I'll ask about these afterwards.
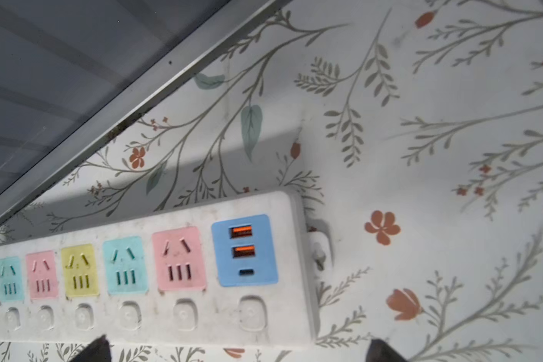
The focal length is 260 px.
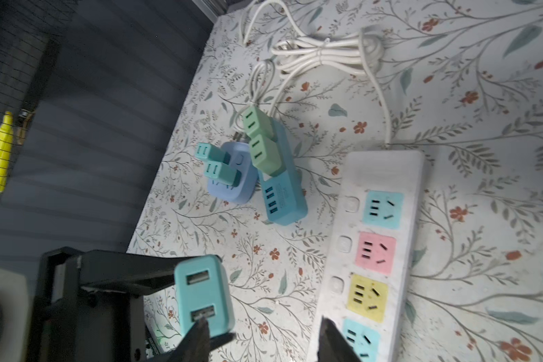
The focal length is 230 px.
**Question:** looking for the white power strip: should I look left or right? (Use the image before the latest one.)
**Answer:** Left

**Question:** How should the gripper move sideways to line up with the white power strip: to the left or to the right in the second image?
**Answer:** Right

